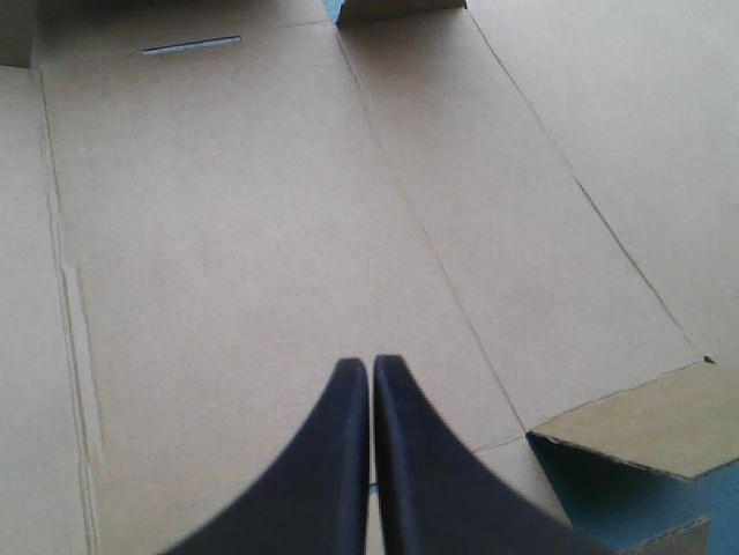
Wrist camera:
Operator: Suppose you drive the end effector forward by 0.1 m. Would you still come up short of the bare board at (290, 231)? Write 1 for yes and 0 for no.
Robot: 1
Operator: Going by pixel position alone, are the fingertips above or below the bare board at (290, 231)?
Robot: below
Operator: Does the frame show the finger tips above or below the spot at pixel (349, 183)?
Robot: below
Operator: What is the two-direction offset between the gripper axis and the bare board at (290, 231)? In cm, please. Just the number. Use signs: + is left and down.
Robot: [4.0, 2.7]
